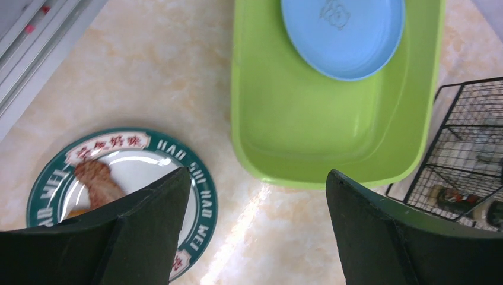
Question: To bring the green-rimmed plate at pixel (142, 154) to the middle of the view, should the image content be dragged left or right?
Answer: Right

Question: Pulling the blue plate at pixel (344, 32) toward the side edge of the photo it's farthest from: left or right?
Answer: Left

